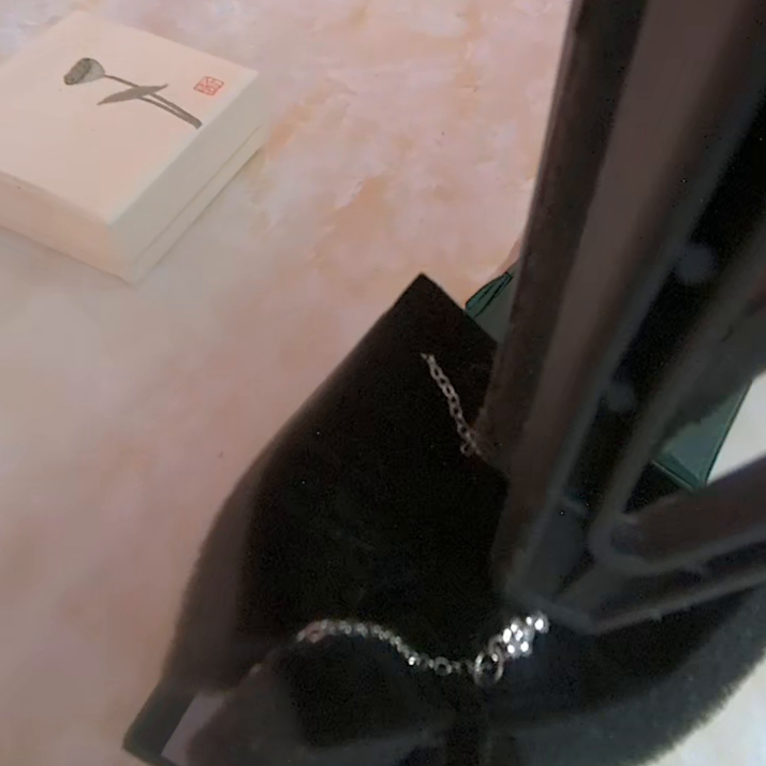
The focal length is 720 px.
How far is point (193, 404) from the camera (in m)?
0.24
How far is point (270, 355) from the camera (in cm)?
25.1
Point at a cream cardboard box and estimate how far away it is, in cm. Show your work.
Position in the image: (108, 129)
Edge pixels: (40, 242), (133, 29)
Apparent size = sqrt((133 - 40)**2 + (242 - 29)**2) = 232 px
Actual size ~ 9.0 cm
Depth = focal length * actual size / apparent size = 720 * 9.0 / 232 = 27.9 cm
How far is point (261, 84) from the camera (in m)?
0.29
